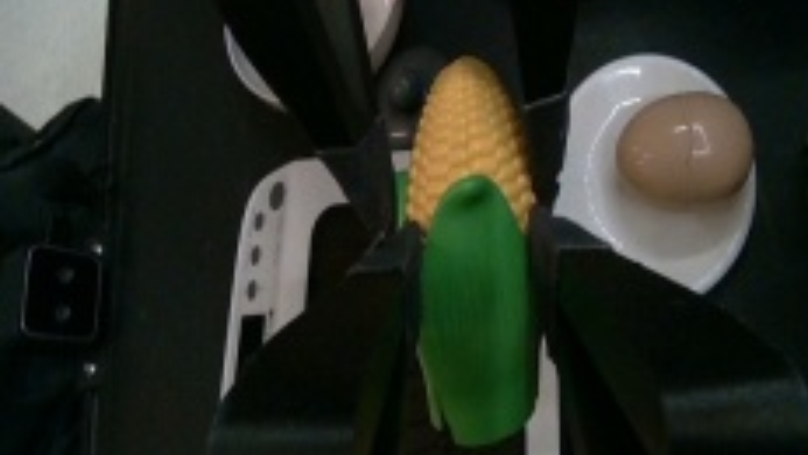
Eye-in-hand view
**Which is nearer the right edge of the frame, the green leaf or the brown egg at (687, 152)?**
the brown egg

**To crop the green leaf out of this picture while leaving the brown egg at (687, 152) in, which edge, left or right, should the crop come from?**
left

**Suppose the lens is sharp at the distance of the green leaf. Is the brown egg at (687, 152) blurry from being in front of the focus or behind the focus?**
behind the focus

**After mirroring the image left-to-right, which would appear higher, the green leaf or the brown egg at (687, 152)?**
the brown egg

